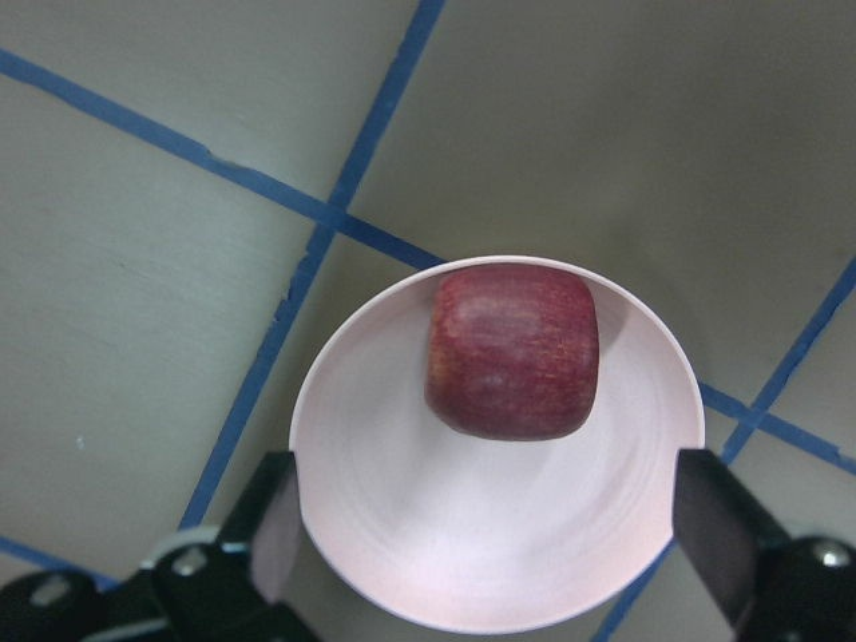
In image terms, the vertical direction the plate seen at (464, 534) must move to reach the dark red apple is up.
As seen in the photo, from the dark red apple the gripper is off to the left.
